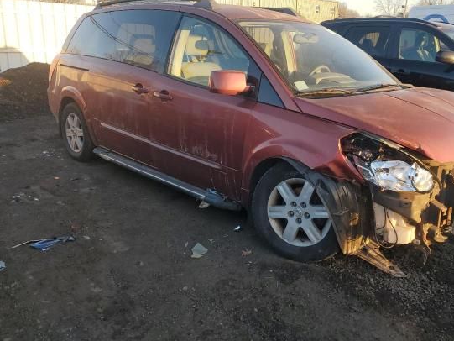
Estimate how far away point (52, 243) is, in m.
3.357
